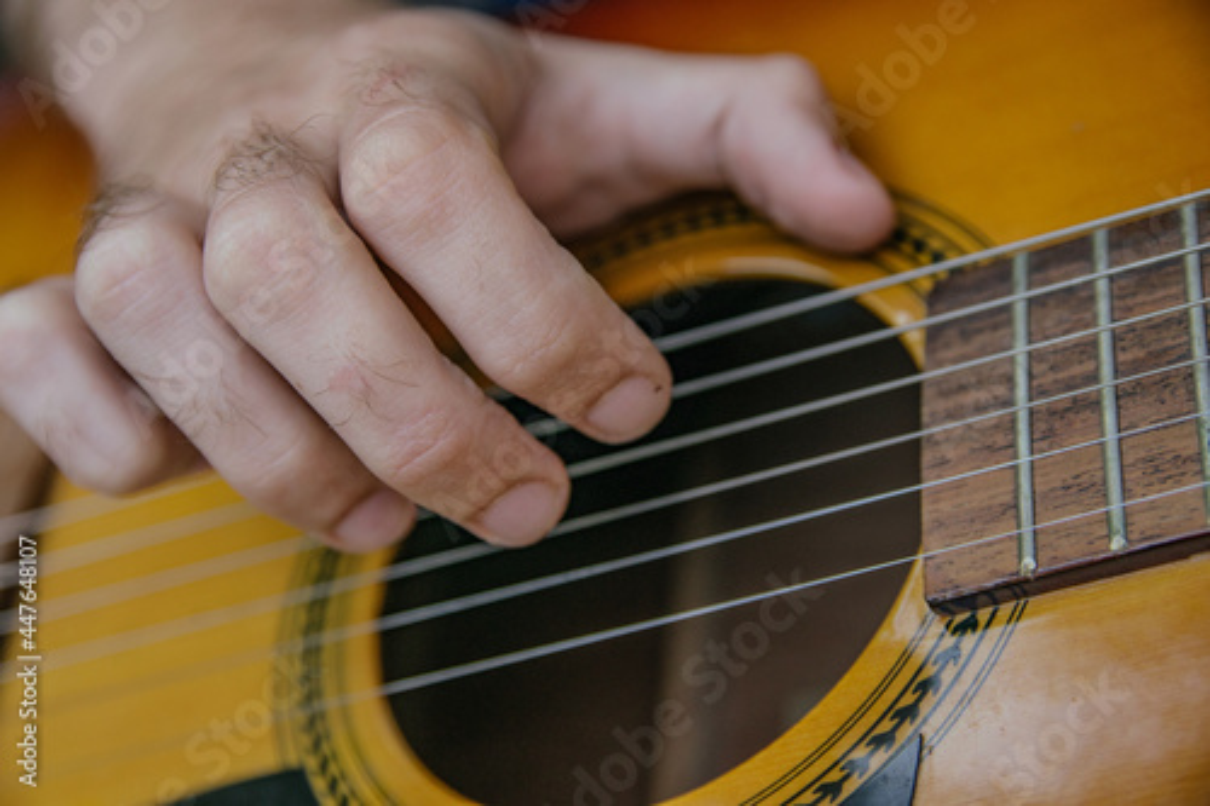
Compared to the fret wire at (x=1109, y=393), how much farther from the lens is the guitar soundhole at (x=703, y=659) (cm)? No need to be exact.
About 4cm.

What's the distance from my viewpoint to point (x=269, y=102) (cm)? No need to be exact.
About 28cm.

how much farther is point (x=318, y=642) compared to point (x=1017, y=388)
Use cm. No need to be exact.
About 4cm.

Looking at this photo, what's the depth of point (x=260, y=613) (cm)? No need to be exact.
About 30cm.

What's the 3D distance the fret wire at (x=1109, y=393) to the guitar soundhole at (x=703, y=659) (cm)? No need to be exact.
About 8cm.

